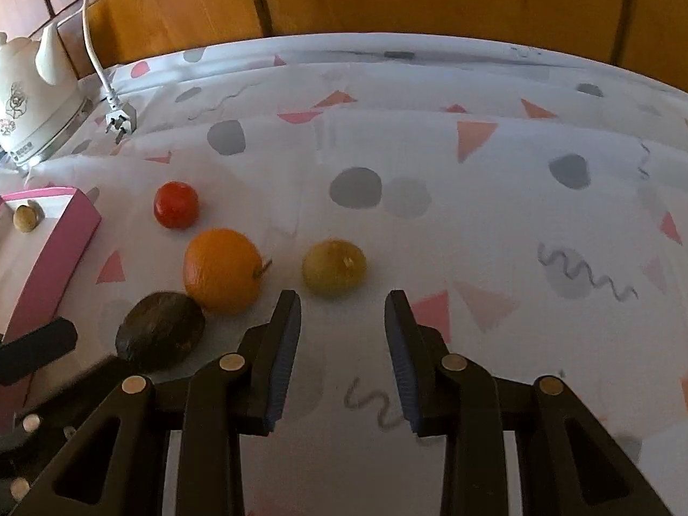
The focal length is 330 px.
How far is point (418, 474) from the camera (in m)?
0.093
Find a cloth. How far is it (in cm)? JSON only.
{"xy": [580, 222], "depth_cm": 15.5}
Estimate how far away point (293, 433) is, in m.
0.110
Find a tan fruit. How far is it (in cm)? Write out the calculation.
Pixel: (335, 266)
Endpoints: (303, 278), (365, 257)
Apparent span = sqrt((365 - 303)^2 + (278 - 257)^2) = 65 px
Actual span ≈ 2.9 cm
Distance from the camera = focal length * actual span / apparent span = 330 * 2.9 / 65 = 14.7 cm
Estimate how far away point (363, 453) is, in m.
0.102
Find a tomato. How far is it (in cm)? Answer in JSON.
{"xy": [177, 203], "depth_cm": 17.5}
